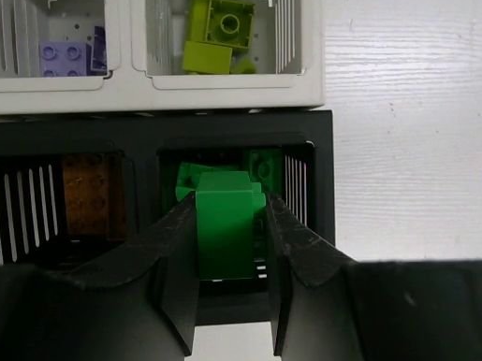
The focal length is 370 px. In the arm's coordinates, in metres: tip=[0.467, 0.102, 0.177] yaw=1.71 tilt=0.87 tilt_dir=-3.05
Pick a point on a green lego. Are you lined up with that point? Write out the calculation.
Green lego: at (226, 233)
Where the gripper would land if it went straight down: (232, 198)
Offset right in the image ≈ -0.002 m
Offset up in the image ≈ -0.008 m
Image right, in the arm's axes = (cos(yaw), sin(yaw)) = (cos(1.71), sin(1.71)) = (-0.139, 0.990)
Image up, in the arm's axes = (-sin(yaw), cos(yaw)) = (-0.990, -0.139)
Move = offset right × image right + offset up × image up = -0.002 × (-0.139, 0.990) + (-0.008) × (-0.990, -0.139) = (0.008, -0.001) m
Target = tip + move = (0.467, 0.102) + (0.008, -0.001) = (0.475, 0.101) m
Length of the move = √(0.008² + (-0.001)²) = 0.008 m
Lined up (within 0.02 m)? 0.008 < 0.02, so yes
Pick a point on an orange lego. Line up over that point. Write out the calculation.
Orange lego: at (90, 194)
Where the gripper would land if it went straight down: (232, 198)
Offset right in the image ≈ -0.103 m
Offset up in the image ≈ -0.013 m
Image right, in the arm's axes = (cos(yaw), sin(yaw)) = (cos(1.71), sin(1.71)) = (-0.139, 0.990)
Image up, in the arm's axes = (-sin(yaw), cos(yaw)) = (-0.990, -0.139)
Move = offset right × image right + offset up × image up = -0.103 × (-0.139, 0.990) + (-0.013) × (-0.990, -0.139) = (0.027, -0.100) m
Target = tip + move = (0.467, 0.102) + (0.027, -0.100) = (0.494, 0.002) m
Length of the move = √(0.027² + (-0.100)²) = 0.104 m
Lined up before the move (within 0.02 m)? 0.104 ≥ 0.02, so no
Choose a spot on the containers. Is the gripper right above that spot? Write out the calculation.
Containers: at (321, 174)
Where the gripper would land if it went straight down: (232, 198)
Offset right in the image ≈ 0.044 m
Offset up in the image ≈ 0.007 m
Image right, in the arm's axes = (cos(yaw), sin(yaw)) = (cos(1.71), sin(1.71)) = (-0.139, 0.990)
Image up, in the arm's axes = (-sin(yaw), cos(yaw)) = (-0.990, -0.139)
Move = offset right × image right + offset up × image up = 0.044 × (-0.139, 0.990) + 0.007 × (-0.990, -0.139) = (-0.013, 0.043) m
Target = tip + move = (0.467, 0.102) + (-0.013, 0.043) = (0.454, 0.145) m
Length of the move = √((-0.013)² + 0.043²) = 0.045 m
Lined up (within 0.02 m)? 0.045 ≥ 0.02, so no
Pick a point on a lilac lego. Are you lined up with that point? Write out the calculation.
Lilac lego: at (65, 57)
Where the gripper would land if it went straight down: (232, 198)
Offset right in the image ≈ -0.113 m
Offset up in the image ≈ 0.083 m
Image right, in the arm's axes = (cos(yaw), sin(yaw)) = (cos(1.71), sin(1.71)) = (-0.139, 0.990)
Image up, in the arm's axes = (-sin(yaw), cos(yaw)) = (-0.990, -0.139)
Move = offset right × image right + offset up × image up = -0.113 × (-0.139, 0.990) + 0.083 × (-0.990, -0.139) = (-0.066, -0.123) m
Target = tip + move = (0.467, 0.102) + (-0.066, -0.123) = (0.401, -0.021) m
Length of the move = √((-0.066)² + (-0.123)²) = 0.140 m
Lined up (within 0.02 m)? 0.140 ≥ 0.02, so no
